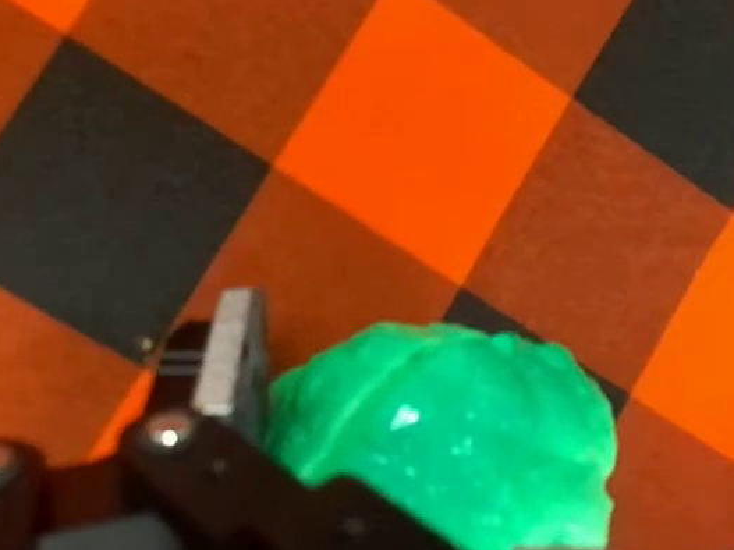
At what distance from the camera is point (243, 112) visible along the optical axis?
17.4cm

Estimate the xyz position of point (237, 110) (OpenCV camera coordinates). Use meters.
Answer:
(-0.022, -0.028, 0.174)

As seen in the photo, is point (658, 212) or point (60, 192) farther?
point (658, 212)

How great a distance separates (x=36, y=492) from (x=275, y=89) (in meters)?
0.090

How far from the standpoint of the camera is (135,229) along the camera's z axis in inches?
6.71

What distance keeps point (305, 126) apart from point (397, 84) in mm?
19

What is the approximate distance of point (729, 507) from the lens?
20.3 cm

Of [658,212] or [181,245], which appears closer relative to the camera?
[181,245]

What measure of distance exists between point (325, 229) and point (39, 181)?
0.049 m

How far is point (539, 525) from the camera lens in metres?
0.151

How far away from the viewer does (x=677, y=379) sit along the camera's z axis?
19.9 cm

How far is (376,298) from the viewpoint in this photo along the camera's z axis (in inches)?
7.17

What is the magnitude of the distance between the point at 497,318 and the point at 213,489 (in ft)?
0.299

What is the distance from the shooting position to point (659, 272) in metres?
0.197

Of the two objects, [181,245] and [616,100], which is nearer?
[181,245]

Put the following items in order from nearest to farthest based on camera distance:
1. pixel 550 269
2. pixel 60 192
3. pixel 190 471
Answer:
pixel 190 471 → pixel 60 192 → pixel 550 269

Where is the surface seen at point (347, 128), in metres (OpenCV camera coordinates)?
(-0.003, -0.026, 0.179)

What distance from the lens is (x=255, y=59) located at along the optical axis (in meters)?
0.174

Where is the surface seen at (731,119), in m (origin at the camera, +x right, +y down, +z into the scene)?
(0.071, -0.031, 0.199)

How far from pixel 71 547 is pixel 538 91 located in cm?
11.8

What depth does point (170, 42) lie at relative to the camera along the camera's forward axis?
0.559ft

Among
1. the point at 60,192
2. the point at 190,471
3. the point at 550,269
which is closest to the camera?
the point at 190,471

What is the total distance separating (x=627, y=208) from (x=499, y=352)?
5.0 cm
